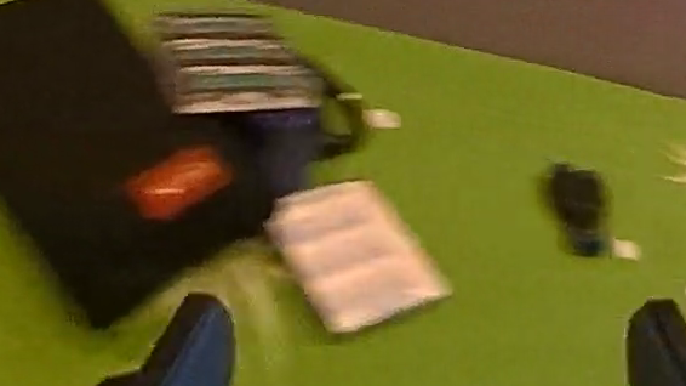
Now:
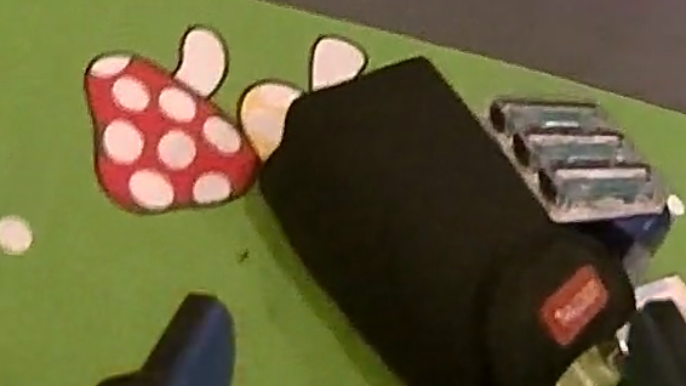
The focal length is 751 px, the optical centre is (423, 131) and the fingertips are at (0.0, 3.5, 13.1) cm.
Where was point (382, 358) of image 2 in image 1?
[29, 246]
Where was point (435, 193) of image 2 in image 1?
[57, 86]
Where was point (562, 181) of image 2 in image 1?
[188, 77]
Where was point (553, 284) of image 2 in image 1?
[149, 164]
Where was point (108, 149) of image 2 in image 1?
out of view
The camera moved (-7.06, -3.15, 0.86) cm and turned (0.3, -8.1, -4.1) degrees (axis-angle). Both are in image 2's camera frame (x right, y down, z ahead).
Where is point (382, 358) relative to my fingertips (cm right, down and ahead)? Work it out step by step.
Same point in image 1: (29, 246)
Lens distortion: too large to triangulate
Estimated depth ≈ 18.4 cm
Right of the camera = (x - centre x) · depth / focal length = (382 - 423) · 18.4 / 751 = -1.0 cm
Down from the camera = (y - centre y) · depth / focal length = (358 - 131) · 18.4 / 751 = 5.6 cm
From the fingertips = (right, down, depth) - fingertips = (-1.0, 5.6, 18.4) - (0.0, 3.5, 13.1) = (-1.0, 2.1, 5.3) cm
Between the fingers? no
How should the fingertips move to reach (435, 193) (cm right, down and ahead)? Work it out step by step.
Same point in image 1: (57, 86)
Lens distortion: too large to triangulate
Estimated depth ≈ 18.1 cm
Right of the camera = (x - centre x) · depth / focal length = (435 - 423) · 18.1 / 751 = 0.3 cm
Down from the camera = (y - centre y) · depth / focal length = (193 - 131) · 18.1 / 751 = 1.5 cm
From the fingertips = (right, down, depth) - fingertips = (0.3, 1.5, 18.1) - (0.0, 3.5, 13.1) = (0.3, -2.0, 5.0) cm
Between the fingers? no
